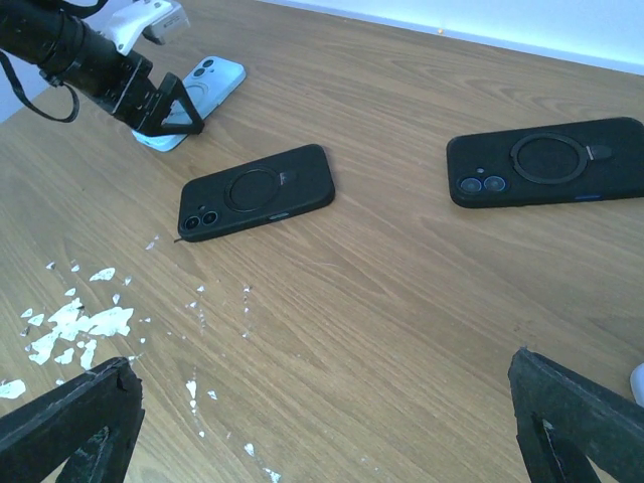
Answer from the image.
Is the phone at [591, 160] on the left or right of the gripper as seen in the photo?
right
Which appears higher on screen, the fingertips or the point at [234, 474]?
the fingertips
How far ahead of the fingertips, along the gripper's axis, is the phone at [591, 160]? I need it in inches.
approximately 8.9 inches
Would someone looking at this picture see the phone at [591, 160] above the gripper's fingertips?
yes
